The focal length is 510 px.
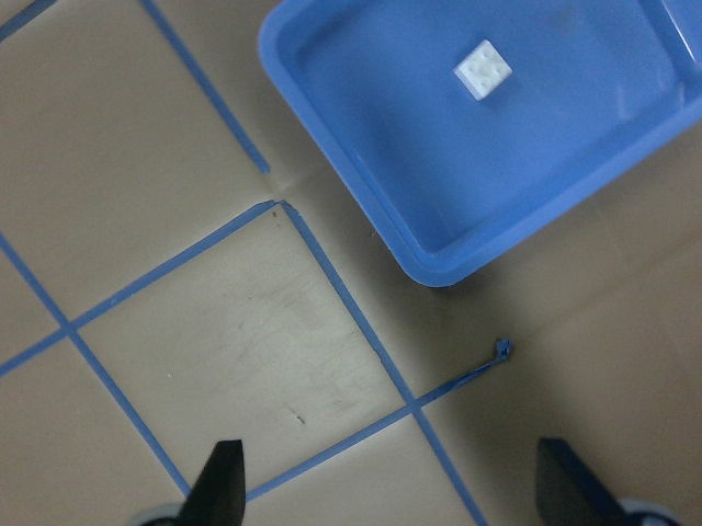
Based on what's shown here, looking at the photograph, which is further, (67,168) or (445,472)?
(445,472)

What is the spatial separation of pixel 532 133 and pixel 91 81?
0.399 m

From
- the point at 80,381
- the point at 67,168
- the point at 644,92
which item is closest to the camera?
the point at 644,92

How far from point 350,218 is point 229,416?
0.765ft

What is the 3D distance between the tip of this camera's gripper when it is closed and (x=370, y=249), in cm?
32.6

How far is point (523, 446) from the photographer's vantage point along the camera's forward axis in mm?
506

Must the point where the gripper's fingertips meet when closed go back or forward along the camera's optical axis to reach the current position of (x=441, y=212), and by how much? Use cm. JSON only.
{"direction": "forward", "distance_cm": 30.4}

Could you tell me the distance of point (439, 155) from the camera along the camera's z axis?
1.496 feet

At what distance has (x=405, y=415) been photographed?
1.648ft

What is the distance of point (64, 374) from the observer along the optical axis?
1.663 ft

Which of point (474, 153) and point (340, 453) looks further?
point (340, 453)

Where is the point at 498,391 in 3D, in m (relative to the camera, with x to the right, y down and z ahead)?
(0.141, 0.124, 0.496)

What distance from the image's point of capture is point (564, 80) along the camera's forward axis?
44.3cm

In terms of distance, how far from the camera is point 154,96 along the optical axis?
0.461m

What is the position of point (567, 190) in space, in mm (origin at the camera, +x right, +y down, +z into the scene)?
(183, -64, 436)

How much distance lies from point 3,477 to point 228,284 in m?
0.320

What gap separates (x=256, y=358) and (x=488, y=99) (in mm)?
325

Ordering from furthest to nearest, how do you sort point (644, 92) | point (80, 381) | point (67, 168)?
point (80, 381) > point (67, 168) > point (644, 92)

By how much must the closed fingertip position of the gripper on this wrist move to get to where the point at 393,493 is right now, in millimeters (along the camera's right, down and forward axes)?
(28, 176, 359)

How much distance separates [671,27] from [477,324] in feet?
0.988

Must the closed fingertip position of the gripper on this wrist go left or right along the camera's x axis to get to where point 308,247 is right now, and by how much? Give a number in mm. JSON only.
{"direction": "left", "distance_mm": 55}

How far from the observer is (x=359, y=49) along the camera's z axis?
438mm

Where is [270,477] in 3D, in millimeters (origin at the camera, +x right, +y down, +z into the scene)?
(-85, 217, 519)

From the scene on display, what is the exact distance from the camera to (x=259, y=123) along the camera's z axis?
0.464 metres

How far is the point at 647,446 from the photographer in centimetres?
50.3

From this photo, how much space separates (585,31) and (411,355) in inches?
12.87

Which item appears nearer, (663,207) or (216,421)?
(663,207)
